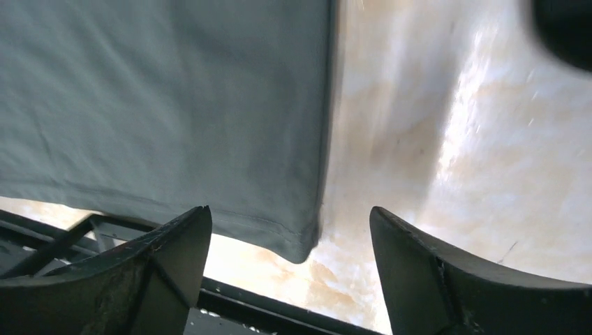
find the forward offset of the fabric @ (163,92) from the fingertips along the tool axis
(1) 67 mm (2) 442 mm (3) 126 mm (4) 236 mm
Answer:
1
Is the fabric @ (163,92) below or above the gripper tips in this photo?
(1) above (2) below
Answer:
1
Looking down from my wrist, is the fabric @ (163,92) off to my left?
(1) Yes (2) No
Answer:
1
